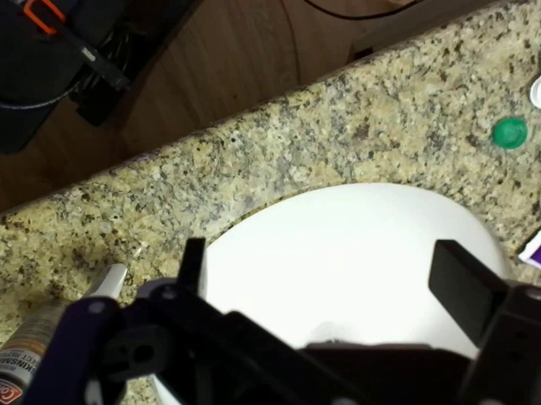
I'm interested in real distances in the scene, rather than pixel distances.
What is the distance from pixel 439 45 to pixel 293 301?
299 millimetres

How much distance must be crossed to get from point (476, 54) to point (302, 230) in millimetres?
244

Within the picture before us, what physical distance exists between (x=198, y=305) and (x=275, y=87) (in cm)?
127.9

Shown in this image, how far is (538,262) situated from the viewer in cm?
48.0

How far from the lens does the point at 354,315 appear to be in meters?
0.469

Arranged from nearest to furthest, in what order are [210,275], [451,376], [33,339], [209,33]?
1. [451,376]
2. [33,339]
3. [210,275]
4. [209,33]

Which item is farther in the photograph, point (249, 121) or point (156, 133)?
point (156, 133)

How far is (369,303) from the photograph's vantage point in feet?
1.536

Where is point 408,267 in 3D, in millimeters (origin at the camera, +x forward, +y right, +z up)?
(466, 151, -72)

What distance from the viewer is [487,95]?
17.12 inches

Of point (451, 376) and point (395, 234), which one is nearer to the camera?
point (451, 376)

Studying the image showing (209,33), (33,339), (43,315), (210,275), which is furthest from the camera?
(209,33)

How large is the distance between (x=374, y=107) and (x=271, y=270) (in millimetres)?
198

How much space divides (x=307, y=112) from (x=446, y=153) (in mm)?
155

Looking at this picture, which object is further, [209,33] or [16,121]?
[209,33]

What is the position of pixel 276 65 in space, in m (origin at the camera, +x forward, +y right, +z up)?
(1.308, 0.019, 0.433)

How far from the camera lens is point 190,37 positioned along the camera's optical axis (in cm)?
124.8

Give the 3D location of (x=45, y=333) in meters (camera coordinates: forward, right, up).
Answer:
(0.342, -0.193, -0.113)

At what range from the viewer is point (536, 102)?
442mm

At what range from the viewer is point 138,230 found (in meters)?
0.407

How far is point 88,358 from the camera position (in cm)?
8.6

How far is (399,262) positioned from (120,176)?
309 mm

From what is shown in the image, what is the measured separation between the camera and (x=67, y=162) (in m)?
1.270
